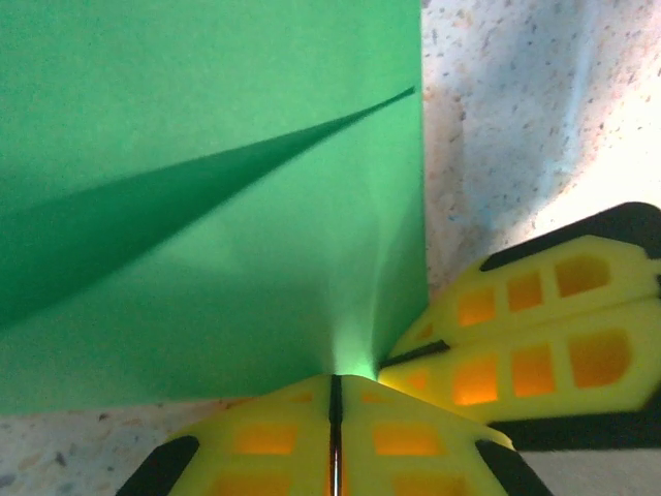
### depth check: the point at (349, 275) beyond the point at (565, 155)?
no

### How much farther from the viewer is the point at (554, 244) than the point at (287, 121)? Reply in plain English.
2.8 cm.

### Can you measure the point at (554, 244) to the point at (565, 155)? Reply in plain English.
Straight line: 5.7 cm.

